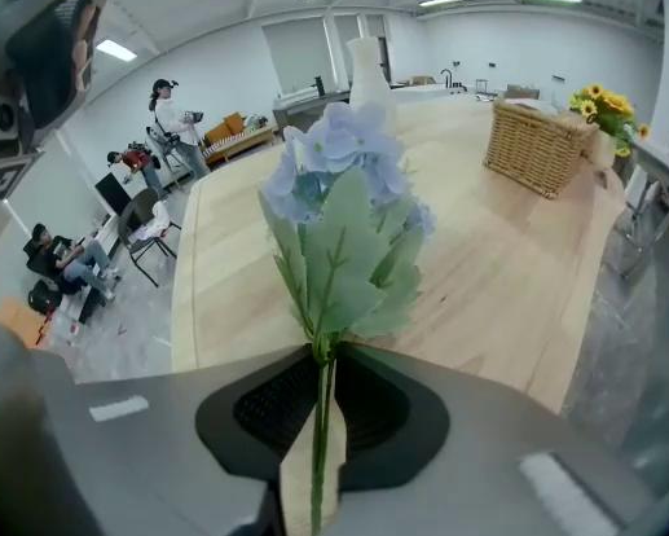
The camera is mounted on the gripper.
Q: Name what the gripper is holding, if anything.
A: An artificial-looking flower stem
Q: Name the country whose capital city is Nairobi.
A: Kenya
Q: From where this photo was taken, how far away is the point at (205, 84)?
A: Around 102.9 inches.
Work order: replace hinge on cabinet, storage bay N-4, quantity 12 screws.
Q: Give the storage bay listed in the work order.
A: N-4
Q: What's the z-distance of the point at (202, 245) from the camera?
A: Around 10.2 inches.
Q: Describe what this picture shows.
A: A gripper holds a pale blue flower with green leaves in front of a wooden table with a white vase, a wicker basket and yellow flowers, while people sit and stand in the room behind.
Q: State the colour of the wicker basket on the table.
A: The wicker basket is light brown.
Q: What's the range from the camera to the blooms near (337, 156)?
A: Around 3.3 inches.
